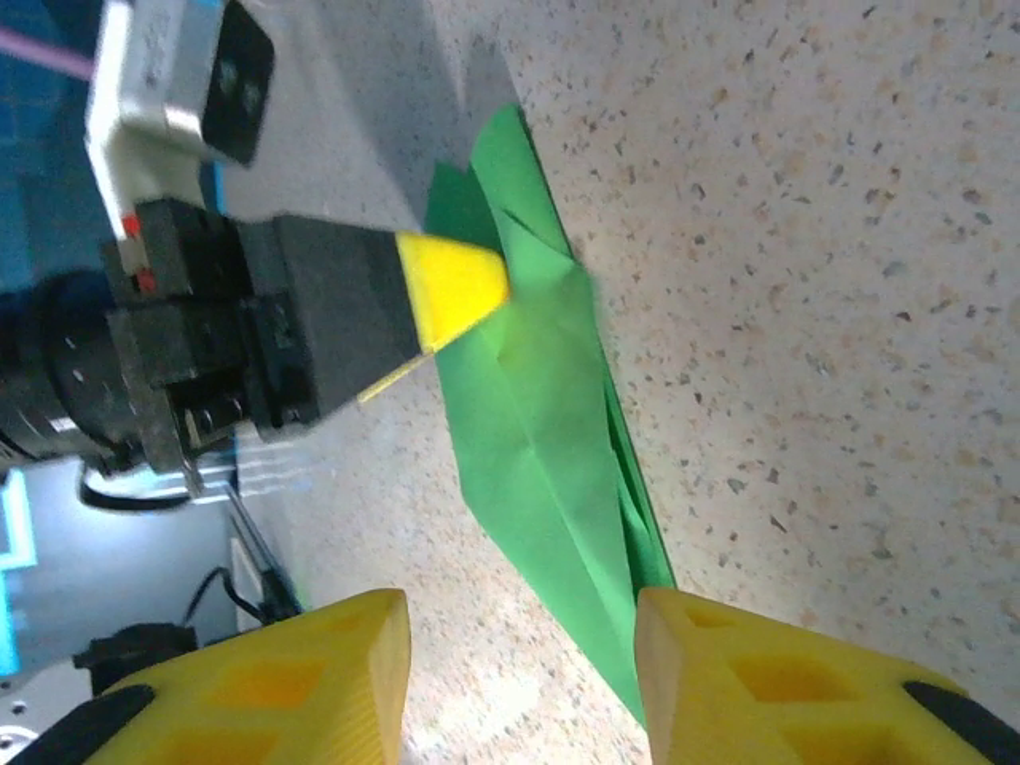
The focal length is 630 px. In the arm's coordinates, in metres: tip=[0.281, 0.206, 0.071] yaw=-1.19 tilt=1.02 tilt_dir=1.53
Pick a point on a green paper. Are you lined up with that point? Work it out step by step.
Green paper: pixel (533, 424)
Where the gripper would land if lowered straight down: (780, 534)
Offset right in the image ≈ -0.083 m
Offset up in the image ≈ 0.013 m
Image right, in the arm's axes = (cos(yaw), sin(yaw)) = (cos(-1.19), sin(-1.19)) = (0.372, -0.928)
Image up, in the arm's axes = (-sin(yaw), cos(yaw)) = (0.928, 0.372)
Move = offset right * image right + offset up * image up = -0.083 * (0.372, -0.928) + 0.013 * (0.928, 0.372) = (-0.019, 0.082) m
Target = tip + move = (0.281, 0.206) + (-0.019, 0.082) = (0.262, 0.288) m
Distance to move = sqrt((-0.019)^2 + 0.082^2) = 0.084 m
Lined up (within 0.02 m)? 0.084 >= 0.02, so no
